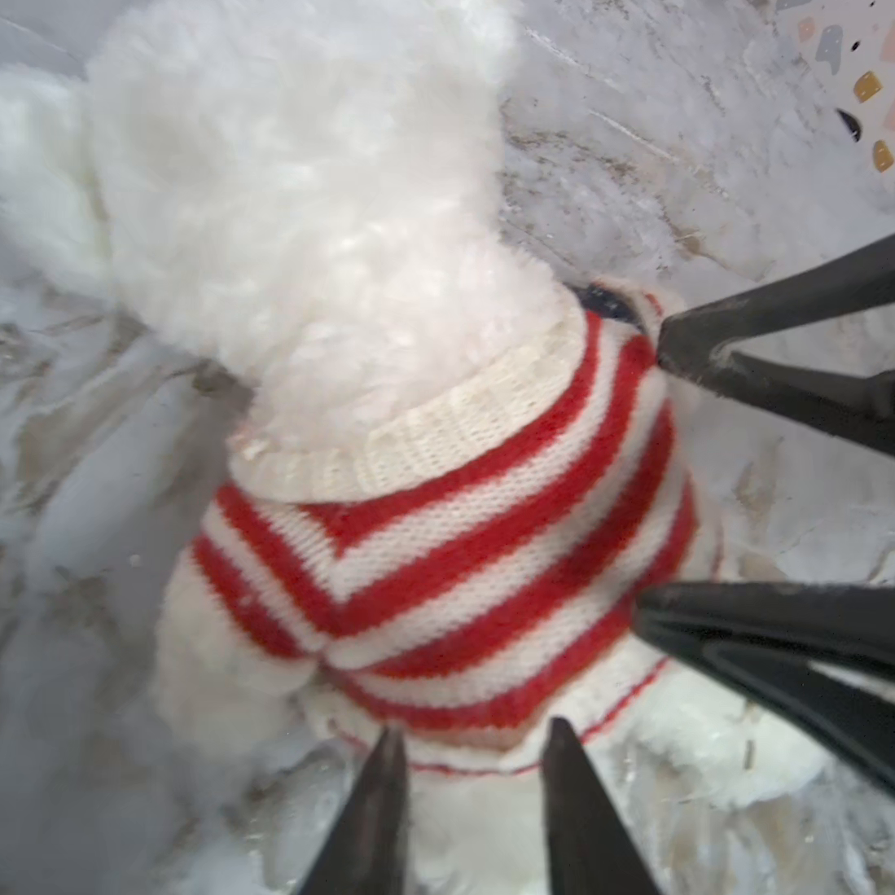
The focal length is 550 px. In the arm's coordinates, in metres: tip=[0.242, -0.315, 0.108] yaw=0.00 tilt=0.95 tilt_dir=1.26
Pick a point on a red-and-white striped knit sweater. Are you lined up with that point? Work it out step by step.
Red-and-white striped knit sweater: at (445, 594)
Where the gripper would land if lowered straight down: (348, 738)
Offset right in the image ≈ 0.001 m
Offset up in the image ≈ 0.029 m
Image right, in the arm's axes = (cos(yaw), sin(yaw)) = (cos(0.00), sin(0.00)) = (1.000, 0.000)
Image up, in the arm's axes = (-sin(yaw), cos(yaw)) = (0.000, 1.000)
Move = offset right · image right + offset up · image up = 0.001 · (1.000, 0.000) + 0.029 · (0.000, 1.000) = (0.001, 0.029) m
Target = tip + move = (0.242, -0.315) + (0.001, 0.029) = (0.243, -0.286) m
Length of the move = √(0.001² + 0.029²) = 0.029 m
Lined up (within 0.02 m)? 0.029 ≥ 0.02, so no
